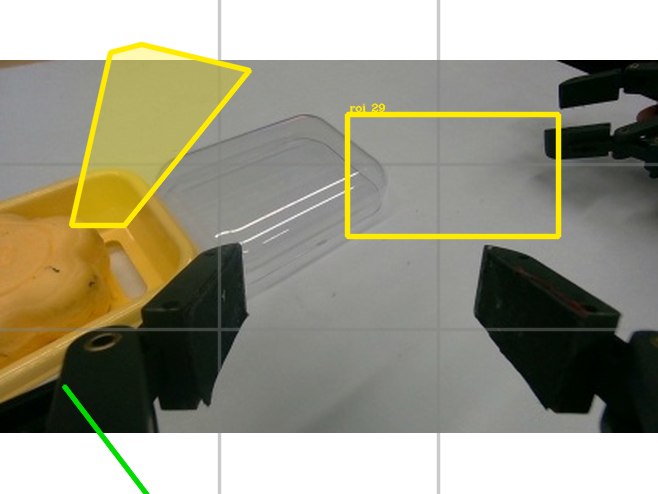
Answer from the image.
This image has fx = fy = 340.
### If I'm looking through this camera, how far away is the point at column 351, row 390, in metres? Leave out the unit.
0.214

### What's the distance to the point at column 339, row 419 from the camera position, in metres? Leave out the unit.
0.202

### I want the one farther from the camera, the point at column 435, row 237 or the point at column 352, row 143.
point at column 352, row 143

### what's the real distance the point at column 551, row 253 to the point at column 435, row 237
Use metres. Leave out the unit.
0.107

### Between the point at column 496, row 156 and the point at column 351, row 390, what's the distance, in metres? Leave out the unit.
0.298

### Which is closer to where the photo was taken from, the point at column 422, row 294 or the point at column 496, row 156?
point at column 422, row 294

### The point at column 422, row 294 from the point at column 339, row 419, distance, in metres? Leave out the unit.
0.113

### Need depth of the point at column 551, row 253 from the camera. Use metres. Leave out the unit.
0.299

